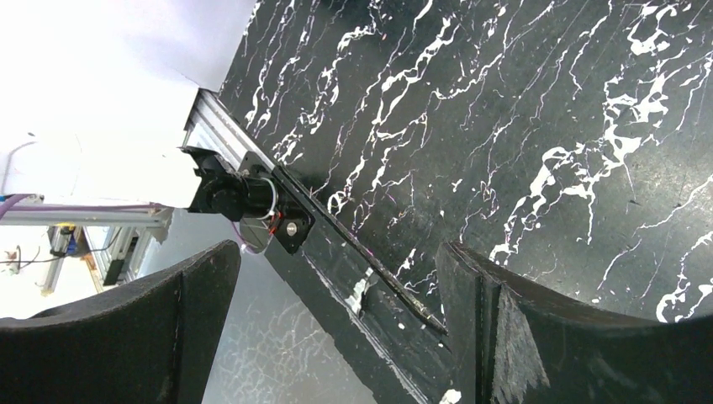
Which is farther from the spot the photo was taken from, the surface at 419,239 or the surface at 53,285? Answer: The surface at 53,285 is the farther one.
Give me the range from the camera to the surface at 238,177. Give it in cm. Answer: The camera is 48.4 cm from the surface at 238,177.
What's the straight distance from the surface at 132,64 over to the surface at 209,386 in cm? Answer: Straight line: 59.4 cm.
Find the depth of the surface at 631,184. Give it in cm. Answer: The depth is 29.9 cm.
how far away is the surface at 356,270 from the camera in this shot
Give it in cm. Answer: It's about 47.1 cm away.
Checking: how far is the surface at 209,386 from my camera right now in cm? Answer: Somewhere near 66.7 cm.
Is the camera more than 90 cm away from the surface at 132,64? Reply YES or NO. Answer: NO
